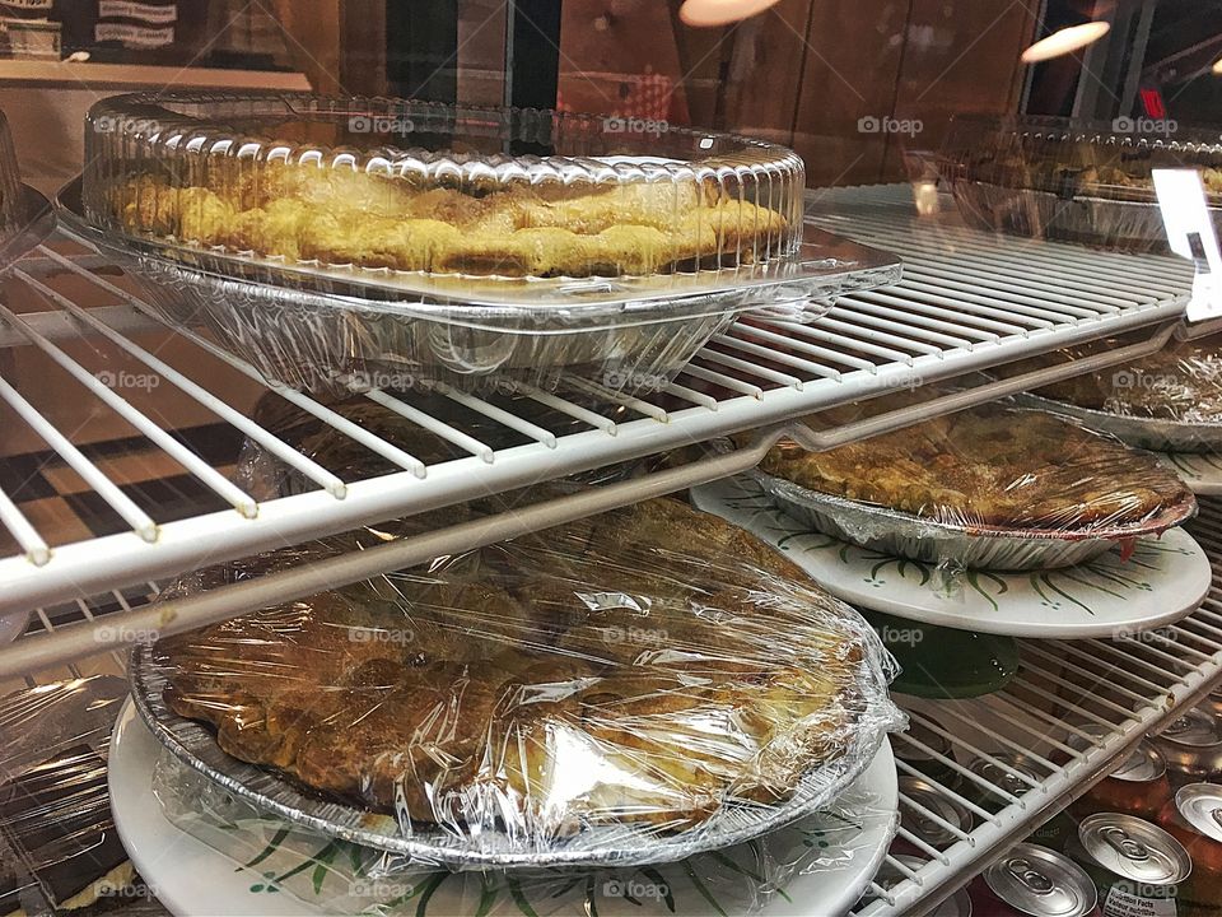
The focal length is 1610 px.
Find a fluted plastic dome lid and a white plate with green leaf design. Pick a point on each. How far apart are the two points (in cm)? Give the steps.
Fluted plastic dome lid: pixel (435, 189), depth ≈ 57.2 cm
White plate with green leaf design: pixel (982, 594), depth ≈ 74.4 cm
Gap across the image ≈ 28.3 cm
Depth gap = 74.4 - 57.2 = 17.2 cm
Straight-line distance = sqrt(gap across the image^2 + depth gap^2) = sqrt(28.3^2 + 17.2^2) = 33.1 cm
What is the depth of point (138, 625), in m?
0.49
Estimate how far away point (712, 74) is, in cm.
82.1
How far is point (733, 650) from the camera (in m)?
0.64
